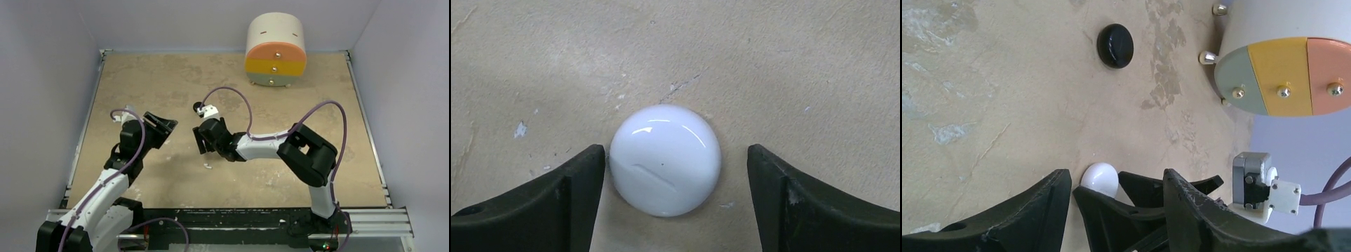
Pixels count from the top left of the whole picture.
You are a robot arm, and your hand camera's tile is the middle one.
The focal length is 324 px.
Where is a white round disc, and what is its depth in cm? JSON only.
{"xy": [667, 161], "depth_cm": 13.8}
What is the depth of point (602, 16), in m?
0.155
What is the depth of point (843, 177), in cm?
15.1
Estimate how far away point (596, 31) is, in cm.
15.5
